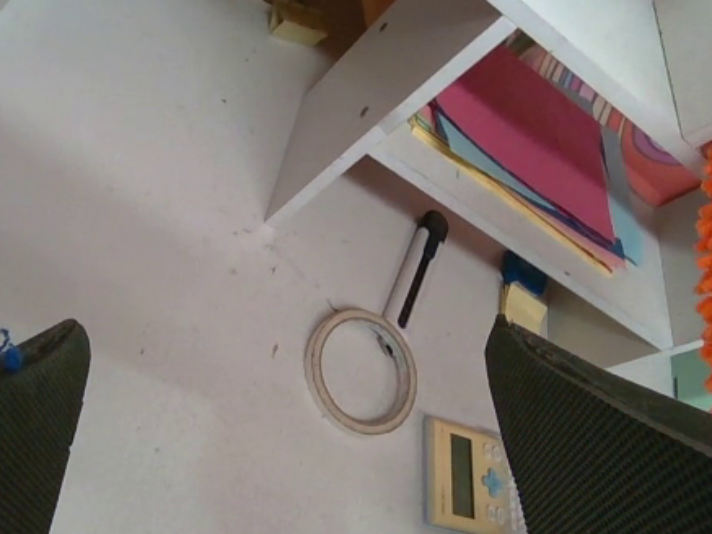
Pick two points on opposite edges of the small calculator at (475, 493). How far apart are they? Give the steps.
Actual span ≈ 7.7 cm
Opposite edges: (474, 429), (476, 533)
Apparent span = √((476 - 474)² + (533 - 429)²) = 104 px
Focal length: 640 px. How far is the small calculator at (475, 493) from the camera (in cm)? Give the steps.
Distance from the camera = focal length × actual span / apparent span = 640 × 7.7 / 104 = 47.4 cm
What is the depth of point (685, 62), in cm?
37.8
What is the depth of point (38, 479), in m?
0.120
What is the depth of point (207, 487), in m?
0.385
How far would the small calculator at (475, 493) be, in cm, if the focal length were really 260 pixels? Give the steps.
Distance from the camera = focal length × actual span / apparent span = 260 × 7.7 / 104 = 19.2 cm
